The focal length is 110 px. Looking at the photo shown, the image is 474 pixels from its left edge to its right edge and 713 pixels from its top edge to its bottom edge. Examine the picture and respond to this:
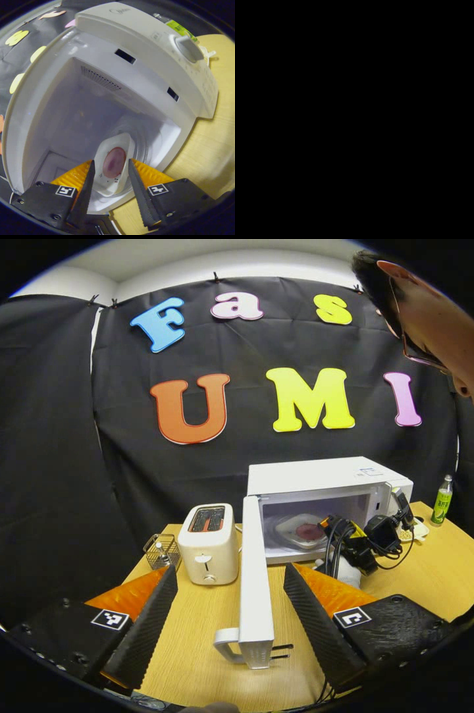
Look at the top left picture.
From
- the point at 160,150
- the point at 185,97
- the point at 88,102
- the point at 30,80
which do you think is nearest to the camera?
the point at 30,80

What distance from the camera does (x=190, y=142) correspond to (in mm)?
147

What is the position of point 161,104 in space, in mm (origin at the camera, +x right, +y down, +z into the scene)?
(53, -18, 117)

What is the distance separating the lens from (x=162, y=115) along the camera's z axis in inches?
5.11

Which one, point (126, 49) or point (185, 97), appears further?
point (185, 97)

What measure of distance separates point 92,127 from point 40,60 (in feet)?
1.199

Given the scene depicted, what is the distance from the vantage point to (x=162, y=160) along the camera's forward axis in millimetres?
136

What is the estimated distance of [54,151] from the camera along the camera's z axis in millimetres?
349

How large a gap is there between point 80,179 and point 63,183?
1.8cm

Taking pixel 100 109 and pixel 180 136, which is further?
pixel 100 109

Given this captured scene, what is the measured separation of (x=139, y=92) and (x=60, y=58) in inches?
3.47

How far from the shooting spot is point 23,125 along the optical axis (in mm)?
72

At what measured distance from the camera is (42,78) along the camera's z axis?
0.070m

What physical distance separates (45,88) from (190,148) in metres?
0.224

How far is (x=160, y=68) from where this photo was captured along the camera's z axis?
0.095 m

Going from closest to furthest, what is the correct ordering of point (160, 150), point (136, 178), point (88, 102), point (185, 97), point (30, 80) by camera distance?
1. point (30, 80)
2. point (136, 178)
3. point (185, 97)
4. point (160, 150)
5. point (88, 102)

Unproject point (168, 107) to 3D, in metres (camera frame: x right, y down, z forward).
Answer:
(0.065, -0.014, 0.121)

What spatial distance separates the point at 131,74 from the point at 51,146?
41.6 cm

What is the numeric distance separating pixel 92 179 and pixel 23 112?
0.351ft

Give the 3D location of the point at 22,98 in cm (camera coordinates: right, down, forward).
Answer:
(-8.9, -2.2, 6.7)

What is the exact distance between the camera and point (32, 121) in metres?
0.077

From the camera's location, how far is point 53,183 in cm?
6.3

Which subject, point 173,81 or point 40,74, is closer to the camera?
point 40,74
